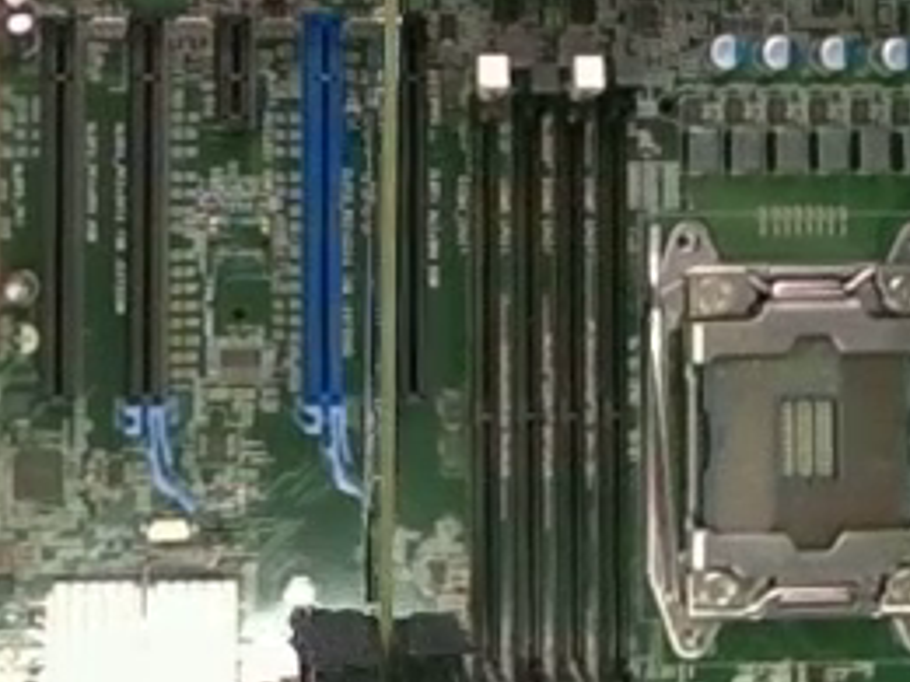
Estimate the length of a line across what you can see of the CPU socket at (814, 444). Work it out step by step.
Actual span ≈ 8.3 cm
Edge pixels: (811, 268), (817, 618)
Span in the image = √((817 - 811)² + (618 - 268)²) = 350 px
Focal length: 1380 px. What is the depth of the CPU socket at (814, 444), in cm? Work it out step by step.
Distance = focal length · actual span / span in the image = 1380 · 8.3 / 350 = 32.7 cm
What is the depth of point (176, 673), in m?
0.315
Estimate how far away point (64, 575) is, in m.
0.324
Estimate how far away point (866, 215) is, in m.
0.333
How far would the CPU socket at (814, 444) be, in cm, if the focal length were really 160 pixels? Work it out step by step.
Distance = focal length · actual span / span in the image = 160 · 8.3 / 350 = 3.8 cm
